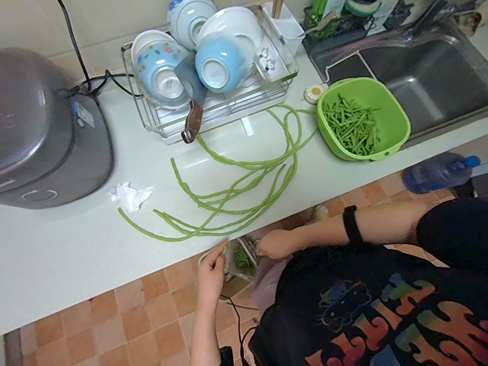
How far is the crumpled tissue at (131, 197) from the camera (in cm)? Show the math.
Edges: (107, 193), (152, 193)
Real span ≈ 12.3 cm
Span in pixels = 152 − 107 = 45 px
Focal length ≈ 210 px
Depth = focal length × real span / span in pixels = 210 × 12.3 / 45 = 57.4 cm
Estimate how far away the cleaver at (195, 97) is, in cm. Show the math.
Edges: (186, 56), (195, 138)
Real span ≈ 18.3 cm
Span in pixels = √((195 − 186)² + (138 − 56)²) = 82 px
Depth = focal length × real span / span in pixels = 210 × 18.3 / 82 = 46.9 cm
